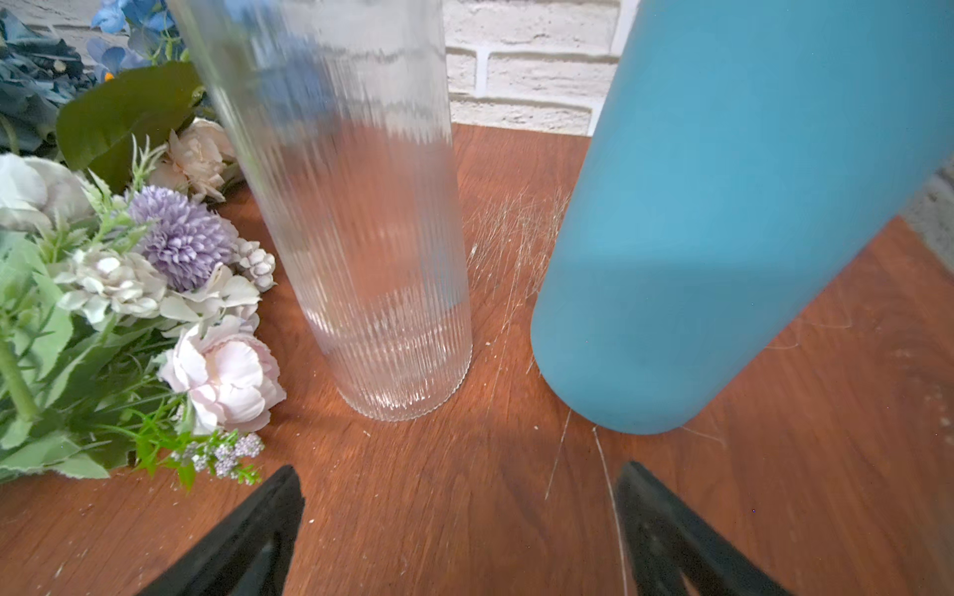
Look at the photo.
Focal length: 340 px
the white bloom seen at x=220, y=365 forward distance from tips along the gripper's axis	6cm.
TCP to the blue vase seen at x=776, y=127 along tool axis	2cm.
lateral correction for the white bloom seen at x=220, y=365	Left by 11cm.
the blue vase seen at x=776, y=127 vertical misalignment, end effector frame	Up by 8cm.
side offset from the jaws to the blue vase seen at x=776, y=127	Right by 7cm.
